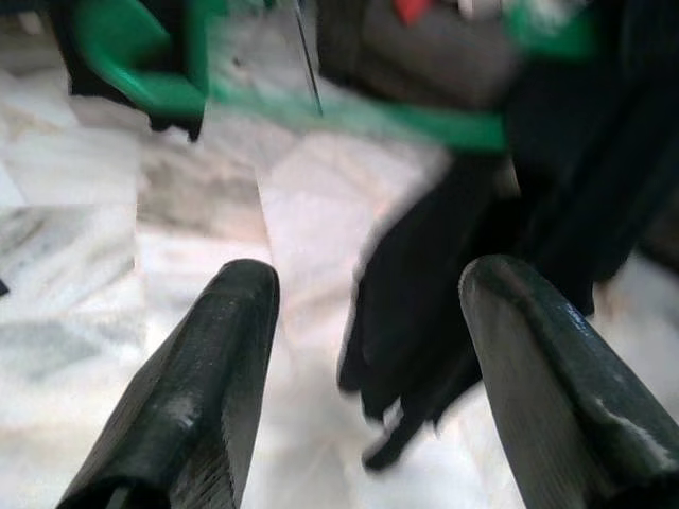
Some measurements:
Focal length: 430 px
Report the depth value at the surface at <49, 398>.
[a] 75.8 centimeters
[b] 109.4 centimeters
a
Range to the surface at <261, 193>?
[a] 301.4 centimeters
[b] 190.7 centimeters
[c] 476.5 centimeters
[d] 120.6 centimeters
d
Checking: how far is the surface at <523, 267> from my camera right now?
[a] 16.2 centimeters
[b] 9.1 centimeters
b
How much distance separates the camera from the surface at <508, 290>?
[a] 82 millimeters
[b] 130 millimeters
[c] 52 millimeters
a
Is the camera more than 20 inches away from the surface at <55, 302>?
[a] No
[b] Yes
b
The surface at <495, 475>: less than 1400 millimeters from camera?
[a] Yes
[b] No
a
